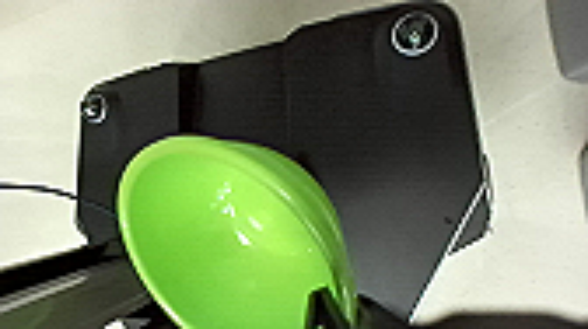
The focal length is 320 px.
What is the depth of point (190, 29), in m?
0.843
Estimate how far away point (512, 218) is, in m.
0.609
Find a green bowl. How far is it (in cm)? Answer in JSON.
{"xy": [222, 239], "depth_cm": 18.7}
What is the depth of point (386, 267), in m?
0.382
